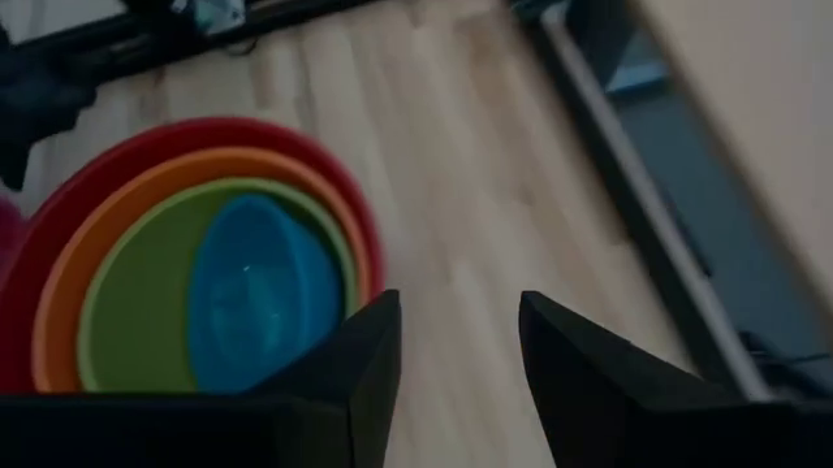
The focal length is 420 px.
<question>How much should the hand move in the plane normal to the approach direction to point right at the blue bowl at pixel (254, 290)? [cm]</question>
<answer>left by 13.3, down by 9.3</answer>
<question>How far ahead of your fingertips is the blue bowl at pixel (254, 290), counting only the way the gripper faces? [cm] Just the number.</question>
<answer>18.4</answer>
